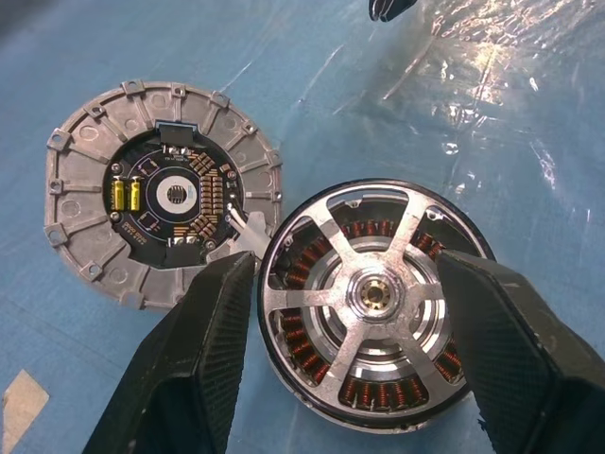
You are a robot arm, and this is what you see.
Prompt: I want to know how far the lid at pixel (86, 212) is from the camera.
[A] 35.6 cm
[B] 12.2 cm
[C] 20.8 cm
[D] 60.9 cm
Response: B

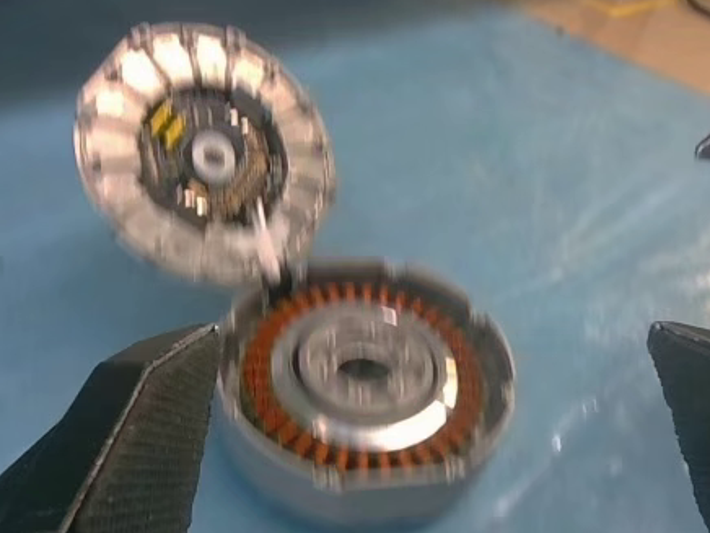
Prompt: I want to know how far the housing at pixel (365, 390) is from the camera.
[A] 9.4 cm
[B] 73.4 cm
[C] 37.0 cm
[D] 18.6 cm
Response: D

